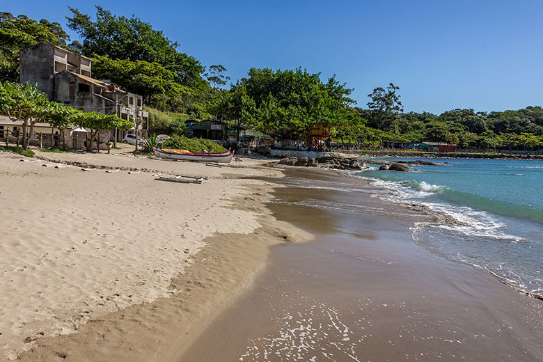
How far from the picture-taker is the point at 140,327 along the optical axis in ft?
11.5

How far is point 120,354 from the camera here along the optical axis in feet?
10.1

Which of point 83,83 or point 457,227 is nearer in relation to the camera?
point 457,227

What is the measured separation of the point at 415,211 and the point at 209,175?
40.9 feet

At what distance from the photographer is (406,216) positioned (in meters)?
11.3

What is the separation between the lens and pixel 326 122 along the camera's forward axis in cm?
4588

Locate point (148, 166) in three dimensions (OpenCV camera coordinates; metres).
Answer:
(-8.53, -1.04, 22.38)

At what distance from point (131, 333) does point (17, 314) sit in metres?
1.21

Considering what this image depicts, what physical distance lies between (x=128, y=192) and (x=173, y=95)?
41.6 metres

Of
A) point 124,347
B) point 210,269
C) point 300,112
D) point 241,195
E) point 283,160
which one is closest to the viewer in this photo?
point 124,347

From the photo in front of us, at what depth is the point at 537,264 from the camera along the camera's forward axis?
668cm

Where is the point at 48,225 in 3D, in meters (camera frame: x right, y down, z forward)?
(-4.28, 0.85, 6.19)

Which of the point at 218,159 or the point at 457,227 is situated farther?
the point at 218,159

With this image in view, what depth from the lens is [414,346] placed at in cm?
360

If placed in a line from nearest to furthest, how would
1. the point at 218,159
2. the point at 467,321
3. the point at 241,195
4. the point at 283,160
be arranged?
1. the point at 467,321
2. the point at 241,195
3. the point at 218,159
4. the point at 283,160

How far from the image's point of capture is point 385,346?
356 cm

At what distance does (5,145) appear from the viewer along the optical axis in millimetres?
22219

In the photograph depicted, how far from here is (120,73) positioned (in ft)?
146

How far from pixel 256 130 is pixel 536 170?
145 ft

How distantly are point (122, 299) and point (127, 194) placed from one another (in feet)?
23.7

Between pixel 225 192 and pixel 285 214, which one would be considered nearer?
pixel 285 214

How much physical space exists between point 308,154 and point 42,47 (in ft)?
118

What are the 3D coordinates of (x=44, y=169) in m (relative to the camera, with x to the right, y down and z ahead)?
(-10.57, -0.54, 15.04)
